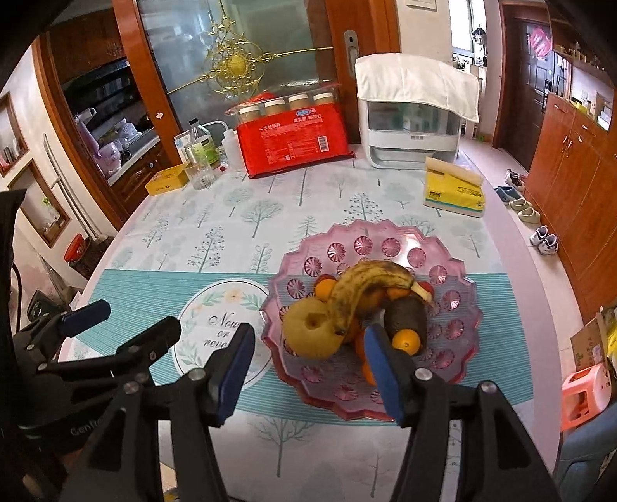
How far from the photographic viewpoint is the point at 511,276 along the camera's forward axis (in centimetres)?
31.0

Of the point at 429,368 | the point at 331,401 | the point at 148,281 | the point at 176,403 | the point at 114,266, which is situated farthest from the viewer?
the point at 114,266

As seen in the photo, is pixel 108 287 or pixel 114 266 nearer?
pixel 108 287

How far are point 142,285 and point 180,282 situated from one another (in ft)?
0.396

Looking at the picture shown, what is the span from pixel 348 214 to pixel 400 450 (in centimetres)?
42.0

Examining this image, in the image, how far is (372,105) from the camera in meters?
0.441

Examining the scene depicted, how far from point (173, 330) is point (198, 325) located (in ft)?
0.853

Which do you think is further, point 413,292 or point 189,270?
point 189,270

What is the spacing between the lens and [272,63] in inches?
21.83

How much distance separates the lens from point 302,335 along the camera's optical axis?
0.236 m

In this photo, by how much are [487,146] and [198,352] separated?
3369mm

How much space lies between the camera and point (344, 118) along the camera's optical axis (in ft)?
2.083

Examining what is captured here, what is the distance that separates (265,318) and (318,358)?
0.261ft

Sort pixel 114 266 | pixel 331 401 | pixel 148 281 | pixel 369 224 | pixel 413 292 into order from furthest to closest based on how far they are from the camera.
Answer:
pixel 114 266 → pixel 148 281 → pixel 369 224 → pixel 413 292 → pixel 331 401

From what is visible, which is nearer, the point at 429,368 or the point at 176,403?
the point at 176,403

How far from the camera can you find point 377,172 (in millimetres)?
563

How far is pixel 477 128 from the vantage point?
7.193 ft

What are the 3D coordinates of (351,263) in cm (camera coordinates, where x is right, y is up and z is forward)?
(6.6, -1.9, 35.7)

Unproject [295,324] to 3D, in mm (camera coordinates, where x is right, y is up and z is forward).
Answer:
(-14, -78, 244)

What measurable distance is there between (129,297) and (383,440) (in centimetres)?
56.1

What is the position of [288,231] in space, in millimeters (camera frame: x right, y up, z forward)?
(-40, 39, 467)

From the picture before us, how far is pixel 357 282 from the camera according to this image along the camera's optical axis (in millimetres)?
252

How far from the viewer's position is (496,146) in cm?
211.1
